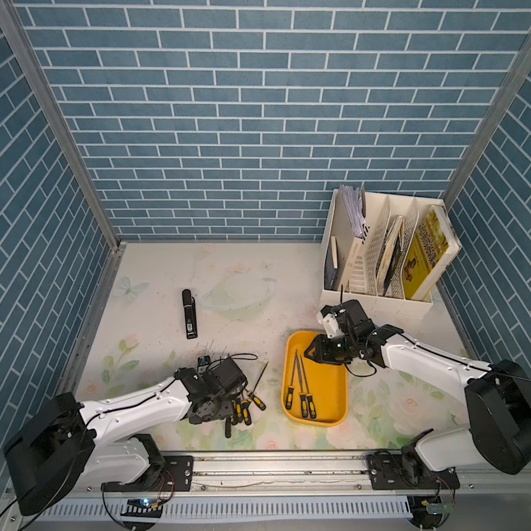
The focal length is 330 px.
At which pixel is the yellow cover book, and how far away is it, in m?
(436, 247), 0.901 m
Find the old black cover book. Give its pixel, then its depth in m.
(387, 271), 1.035 m
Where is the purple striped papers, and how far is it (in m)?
(353, 197), 0.936 m
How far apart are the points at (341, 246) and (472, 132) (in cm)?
50.4
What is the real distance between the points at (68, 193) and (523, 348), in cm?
132.1
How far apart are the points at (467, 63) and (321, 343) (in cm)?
78.3
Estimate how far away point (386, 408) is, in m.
0.851
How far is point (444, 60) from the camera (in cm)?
80.5
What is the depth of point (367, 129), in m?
0.936
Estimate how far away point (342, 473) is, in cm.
76.7
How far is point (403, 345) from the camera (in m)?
0.602
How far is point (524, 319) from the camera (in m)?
0.806
